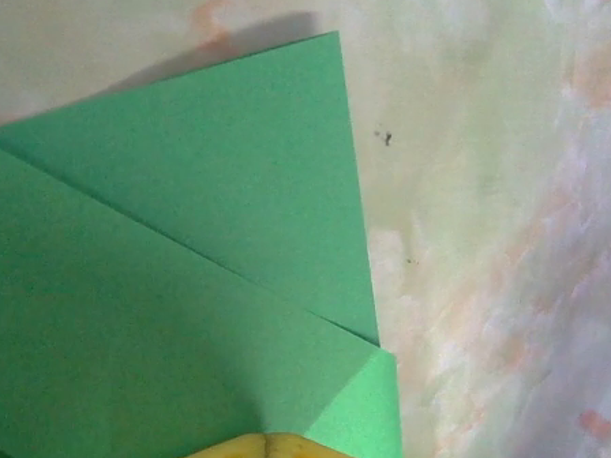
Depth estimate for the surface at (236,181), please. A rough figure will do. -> About 0.08 m
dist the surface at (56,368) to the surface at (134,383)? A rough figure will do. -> About 0.01 m
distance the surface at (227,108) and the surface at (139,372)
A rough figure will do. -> About 0.04 m
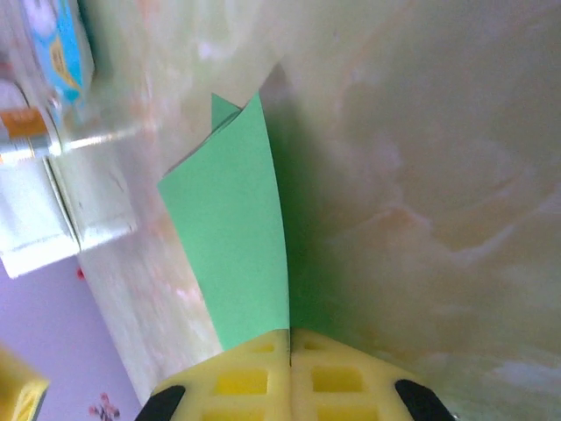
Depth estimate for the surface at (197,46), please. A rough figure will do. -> About 0.10 m
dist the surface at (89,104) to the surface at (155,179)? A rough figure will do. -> About 0.09 m
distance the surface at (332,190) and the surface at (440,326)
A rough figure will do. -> About 0.04 m
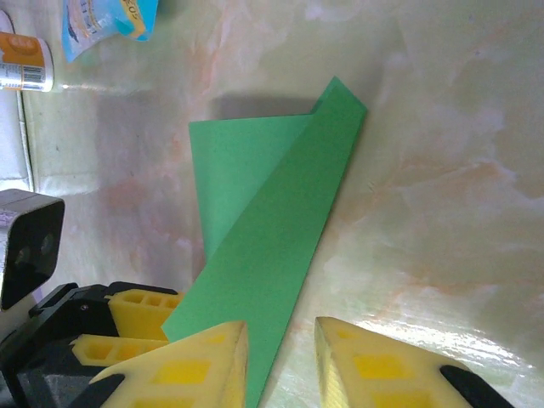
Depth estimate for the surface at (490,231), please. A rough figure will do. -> About 0.09 m
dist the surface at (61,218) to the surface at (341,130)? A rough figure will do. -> About 0.15 m
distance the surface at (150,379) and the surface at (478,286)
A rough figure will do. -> About 0.09 m
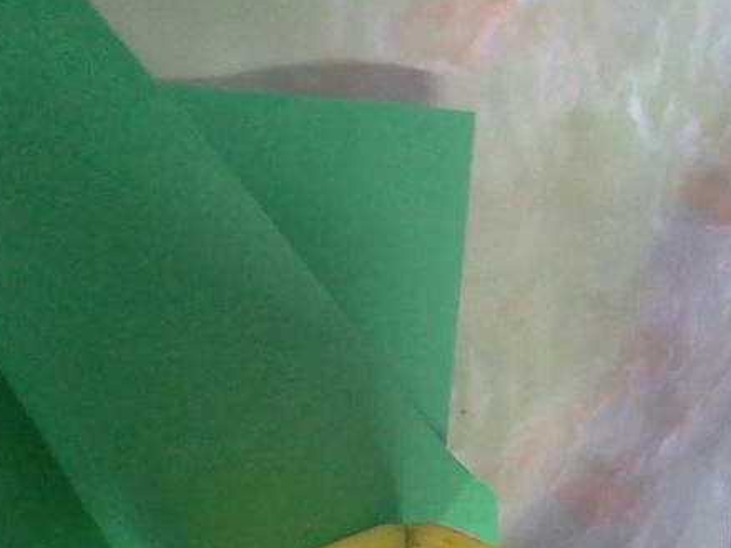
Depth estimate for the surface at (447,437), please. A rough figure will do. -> About 0.12 m
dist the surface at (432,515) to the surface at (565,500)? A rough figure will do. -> About 0.07 m
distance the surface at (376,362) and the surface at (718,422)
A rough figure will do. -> About 0.20 m
